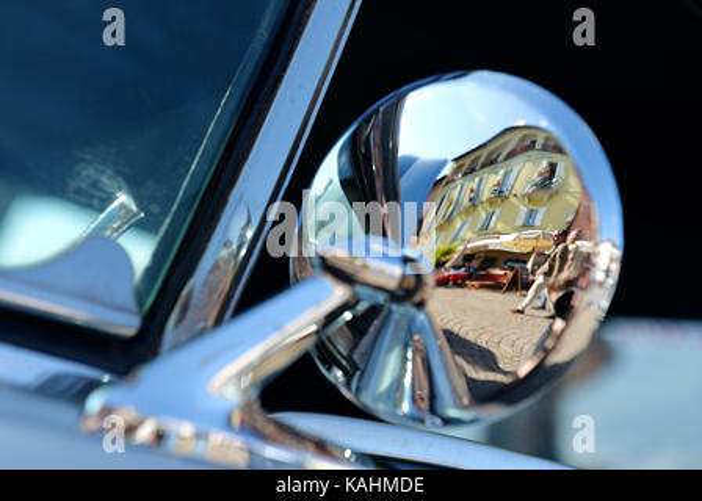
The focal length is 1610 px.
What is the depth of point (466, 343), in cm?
56.3
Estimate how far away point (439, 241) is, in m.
0.555
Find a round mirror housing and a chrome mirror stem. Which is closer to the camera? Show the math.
Round mirror housing: at (463, 248), depth: about 55.5 cm
Chrome mirror stem: at (231, 389), depth: about 47.8 cm
Compare the depths: 47.8 < 55.5
Closer: chrome mirror stem
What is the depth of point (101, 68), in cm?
61.6
